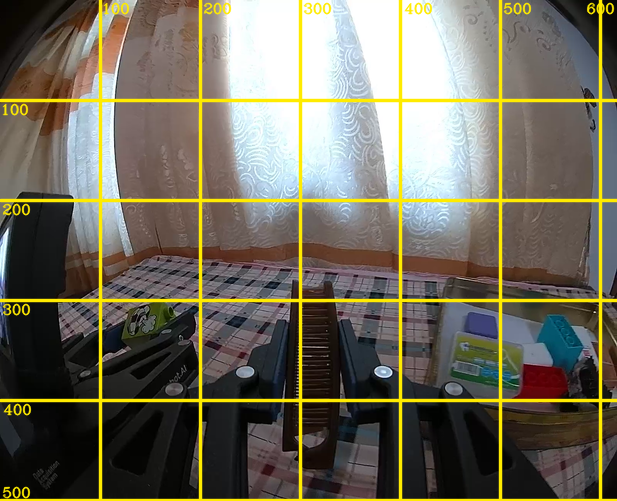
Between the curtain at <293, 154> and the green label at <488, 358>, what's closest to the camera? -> the green label
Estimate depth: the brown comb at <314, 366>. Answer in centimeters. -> 10.0 cm
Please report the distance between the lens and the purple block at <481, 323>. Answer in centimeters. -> 21.4 cm
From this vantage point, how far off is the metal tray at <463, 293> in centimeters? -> 26.4 cm
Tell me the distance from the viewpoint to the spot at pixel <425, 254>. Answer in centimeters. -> 38.0 cm
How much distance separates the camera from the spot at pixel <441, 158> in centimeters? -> 29.6 cm
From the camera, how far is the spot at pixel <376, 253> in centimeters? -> 41.0 cm
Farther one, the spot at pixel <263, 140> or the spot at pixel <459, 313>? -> the spot at pixel <263, 140>
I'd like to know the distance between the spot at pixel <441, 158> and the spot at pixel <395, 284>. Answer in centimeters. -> 21.6 cm
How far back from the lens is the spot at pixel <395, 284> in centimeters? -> 36.7 cm
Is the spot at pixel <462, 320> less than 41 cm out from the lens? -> yes
